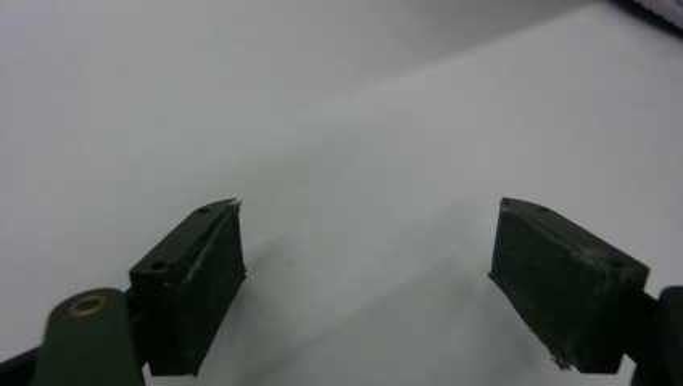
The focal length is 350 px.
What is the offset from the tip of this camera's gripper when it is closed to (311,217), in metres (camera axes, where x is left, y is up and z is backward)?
(0.020, -0.001, -0.008)

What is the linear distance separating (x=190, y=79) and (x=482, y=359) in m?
0.154

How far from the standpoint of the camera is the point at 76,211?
11.8 centimetres

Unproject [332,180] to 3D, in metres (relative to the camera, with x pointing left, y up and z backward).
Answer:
(0.003, 0.005, -0.130)

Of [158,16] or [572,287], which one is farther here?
[158,16]

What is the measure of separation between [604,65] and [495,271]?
13.9 centimetres

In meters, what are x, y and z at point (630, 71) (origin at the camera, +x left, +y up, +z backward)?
(-0.145, 0.061, -0.174)

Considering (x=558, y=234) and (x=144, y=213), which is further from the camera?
(x=144, y=213)

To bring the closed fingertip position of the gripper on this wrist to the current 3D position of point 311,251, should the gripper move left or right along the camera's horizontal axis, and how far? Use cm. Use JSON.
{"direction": "left", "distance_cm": 1.9}

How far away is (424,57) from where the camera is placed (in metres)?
0.170

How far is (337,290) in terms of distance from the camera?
4.32 inches

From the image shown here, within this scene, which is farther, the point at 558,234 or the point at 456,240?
the point at 456,240

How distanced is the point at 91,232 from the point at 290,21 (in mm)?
132

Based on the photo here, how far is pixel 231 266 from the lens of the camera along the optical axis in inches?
3.35

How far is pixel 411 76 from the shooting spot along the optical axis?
6.38 inches

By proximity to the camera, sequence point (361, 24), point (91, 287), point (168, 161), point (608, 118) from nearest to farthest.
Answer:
1. point (91, 287)
2. point (168, 161)
3. point (608, 118)
4. point (361, 24)

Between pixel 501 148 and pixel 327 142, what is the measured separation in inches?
2.81

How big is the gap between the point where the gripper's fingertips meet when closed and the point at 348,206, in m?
0.014

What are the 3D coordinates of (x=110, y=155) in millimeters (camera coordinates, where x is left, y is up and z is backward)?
(87, 14, -130)

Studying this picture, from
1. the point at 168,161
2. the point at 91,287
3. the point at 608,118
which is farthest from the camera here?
the point at 608,118

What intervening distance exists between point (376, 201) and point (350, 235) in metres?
0.017

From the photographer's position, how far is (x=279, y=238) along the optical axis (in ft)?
0.384

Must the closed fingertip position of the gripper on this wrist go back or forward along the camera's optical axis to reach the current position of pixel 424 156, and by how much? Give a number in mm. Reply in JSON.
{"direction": "forward", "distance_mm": 25}

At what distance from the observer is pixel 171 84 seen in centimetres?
15.1

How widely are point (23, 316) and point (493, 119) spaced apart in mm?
179

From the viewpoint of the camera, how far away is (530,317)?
0.080m

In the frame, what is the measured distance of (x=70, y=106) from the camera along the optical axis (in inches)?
5.56
